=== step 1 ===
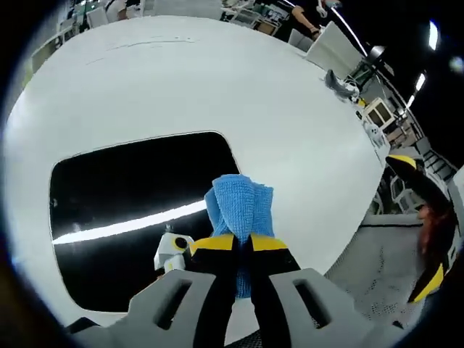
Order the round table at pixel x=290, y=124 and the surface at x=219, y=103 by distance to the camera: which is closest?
The surface at x=219, y=103.
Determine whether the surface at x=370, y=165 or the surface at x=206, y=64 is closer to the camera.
The surface at x=206, y=64.
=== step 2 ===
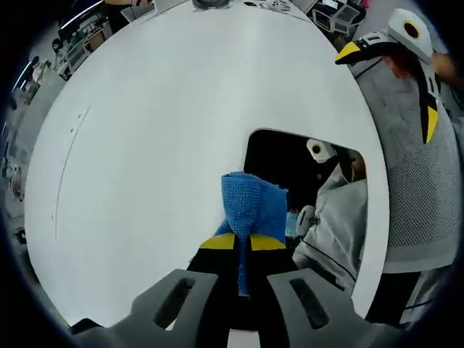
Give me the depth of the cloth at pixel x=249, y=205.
113 mm.
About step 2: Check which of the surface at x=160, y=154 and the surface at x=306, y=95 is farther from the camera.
The surface at x=306, y=95.
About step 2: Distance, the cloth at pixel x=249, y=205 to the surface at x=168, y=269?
110 mm.
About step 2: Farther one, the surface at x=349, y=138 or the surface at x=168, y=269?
The surface at x=349, y=138.
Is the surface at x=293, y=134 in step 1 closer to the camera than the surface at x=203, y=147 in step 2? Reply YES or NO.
NO.
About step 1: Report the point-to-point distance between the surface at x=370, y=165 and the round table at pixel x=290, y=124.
363 mm.
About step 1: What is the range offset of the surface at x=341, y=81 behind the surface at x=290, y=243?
635 mm.
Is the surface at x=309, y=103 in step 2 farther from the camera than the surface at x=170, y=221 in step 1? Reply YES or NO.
YES.
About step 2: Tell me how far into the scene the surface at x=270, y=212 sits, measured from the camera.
124 mm.
